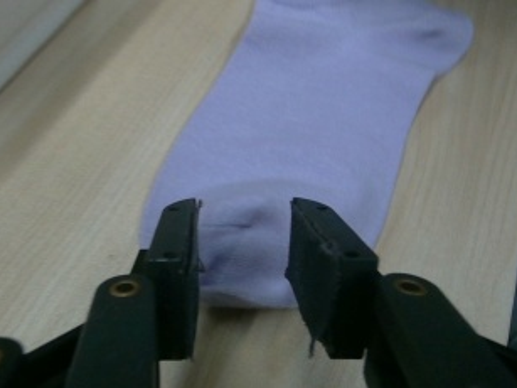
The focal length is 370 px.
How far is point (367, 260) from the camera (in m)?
0.069
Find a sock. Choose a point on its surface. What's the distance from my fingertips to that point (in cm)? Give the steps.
Where the fingertips would meet: at (246, 226), depth ≈ 11.4 cm
Sock: at (295, 130), depth ≈ 14.8 cm
Ahead = object depth − fingertip depth = 14.8 − 11.4 = 3.4 cm
Right of the fingertips ≈ 2.3 cm
Down from the fingertips ≈ -3.6 cm
Total distance = √(ahead² + right² + down²) = √(3.4² + 2.3² + (-3.6)²) = 5.5 cm
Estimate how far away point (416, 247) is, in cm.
12.9
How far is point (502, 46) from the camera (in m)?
0.173
